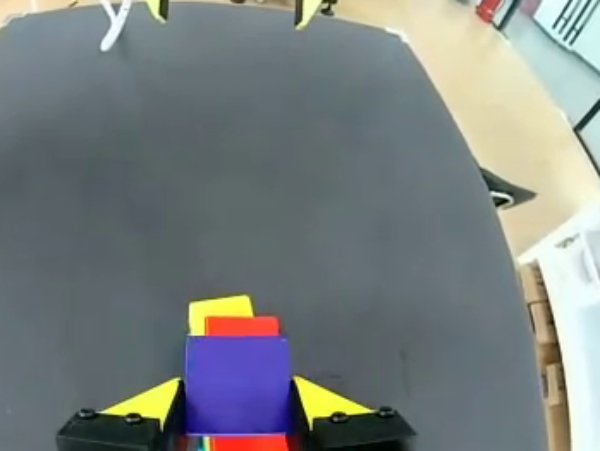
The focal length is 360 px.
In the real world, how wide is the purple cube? approximately 0.038 m
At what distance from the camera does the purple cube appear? approximately 0.126 m
